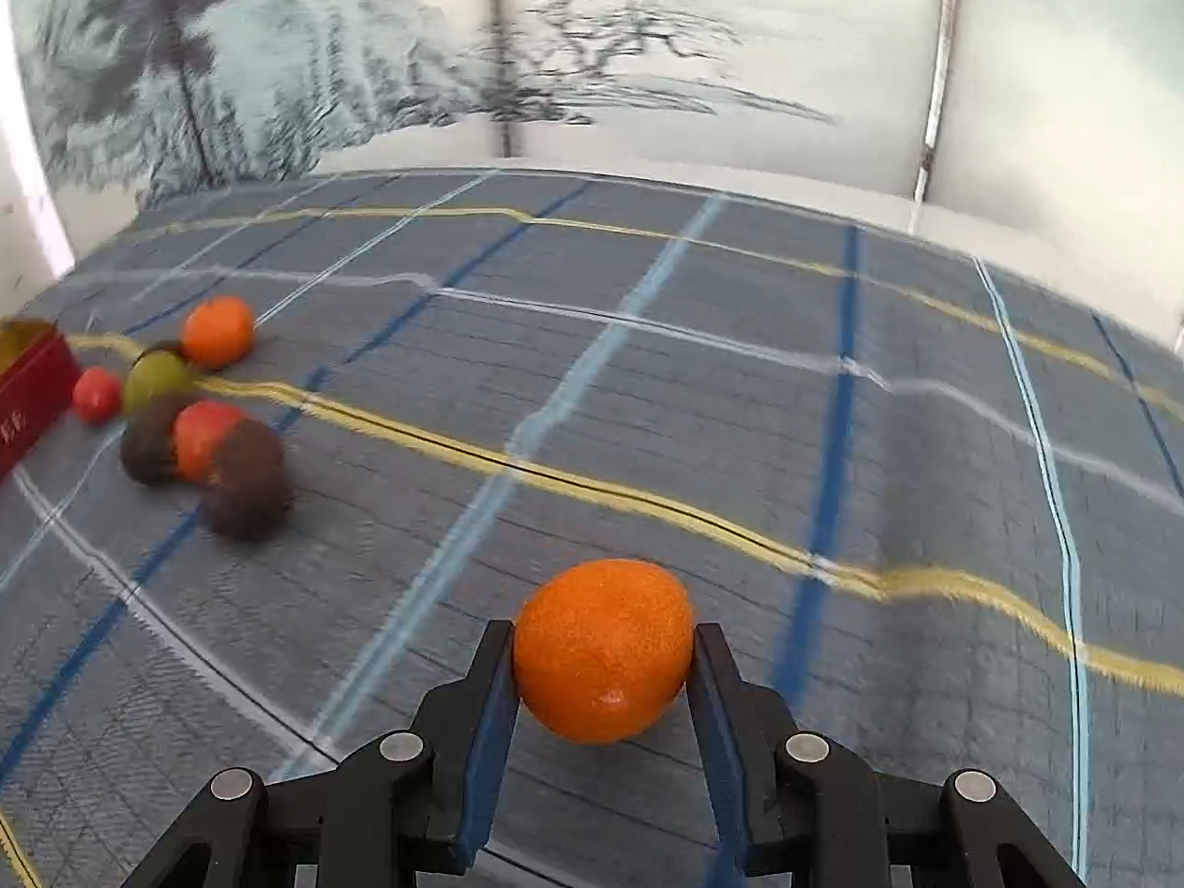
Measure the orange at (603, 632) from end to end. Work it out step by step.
Real size ≈ 3.6 cm
Edge pixels: (603, 560), (603, 742)
Size in the image = 742 - 560 = 182 px
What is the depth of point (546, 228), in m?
0.355
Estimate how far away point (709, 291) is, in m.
0.287
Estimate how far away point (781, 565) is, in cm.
16.8
